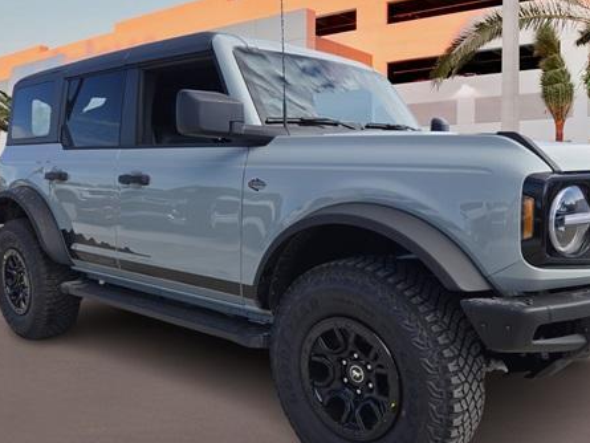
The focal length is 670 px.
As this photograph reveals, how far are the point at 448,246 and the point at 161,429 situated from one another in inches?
69.5

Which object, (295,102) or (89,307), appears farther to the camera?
(89,307)

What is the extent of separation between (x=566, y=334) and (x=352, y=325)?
0.85 metres

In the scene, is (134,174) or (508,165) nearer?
(508,165)

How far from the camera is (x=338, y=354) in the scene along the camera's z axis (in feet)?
9.34

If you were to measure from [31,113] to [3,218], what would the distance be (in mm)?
874

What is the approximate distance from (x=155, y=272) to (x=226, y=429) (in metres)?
1.07

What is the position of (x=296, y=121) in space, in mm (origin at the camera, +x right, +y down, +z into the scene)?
(8, -519, 3534)

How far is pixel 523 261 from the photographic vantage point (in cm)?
246

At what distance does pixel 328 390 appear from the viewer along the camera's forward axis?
2891 millimetres

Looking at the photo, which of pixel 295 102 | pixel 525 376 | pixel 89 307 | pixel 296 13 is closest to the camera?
pixel 525 376

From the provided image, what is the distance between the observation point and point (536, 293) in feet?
8.42

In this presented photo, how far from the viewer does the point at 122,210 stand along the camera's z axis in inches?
163

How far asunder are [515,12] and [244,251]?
8372 mm

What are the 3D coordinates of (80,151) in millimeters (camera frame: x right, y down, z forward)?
(-1444, -466, 4598)

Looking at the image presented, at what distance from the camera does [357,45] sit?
36.6 m

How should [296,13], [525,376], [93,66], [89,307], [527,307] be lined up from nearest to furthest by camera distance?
1. [527,307]
2. [525,376]
3. [93,66]
4. [89,307]
5. [296,13]

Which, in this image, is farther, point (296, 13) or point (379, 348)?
point (296, 13)

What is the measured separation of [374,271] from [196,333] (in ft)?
9.52

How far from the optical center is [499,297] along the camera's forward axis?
2532 mm

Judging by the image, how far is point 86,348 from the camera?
494cm

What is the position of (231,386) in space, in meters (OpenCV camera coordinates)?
(-0.39, 1.00, 4.05)

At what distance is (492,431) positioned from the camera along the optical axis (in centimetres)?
329
